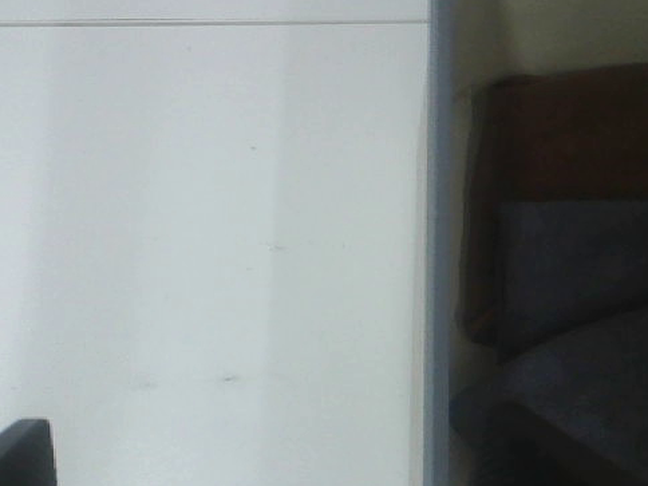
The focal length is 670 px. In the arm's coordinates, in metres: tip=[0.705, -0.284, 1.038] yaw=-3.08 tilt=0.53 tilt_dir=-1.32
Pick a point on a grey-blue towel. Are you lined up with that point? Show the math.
Grey-blue towel: pixel (592, 269)
Going straight down, the gripper lands at: (296, 412)
Gap right in the picture ≈ 0.161 m
Gap up in the picture ≈ 0.078 m
Picture right, in the arm's axes = (cos(yaw), sin(yaw)) = (cos(-3.08), sin(-3.08)) = (-0.998, -0.062)
Picture up, in the arm's axes = (-sin(yaw), cos(yaw)) = (0.062, -0.998)
Move = gap right × picture right + gap up × picture up = 0.161 × (-0.998, -0.062) + 0.078 × (0.062, -0.998) = (-0.156, -0.088) m
Goal = tip + move = (0.705, -0.284) + (-0.156, -0.088) = (0.549, -0.372) m
Distance to move = √((-0.156)² + (-0.088)²) = 0.179 m
Lined up (within 0.02 m)? 0.179 ≥ 0.02, so no
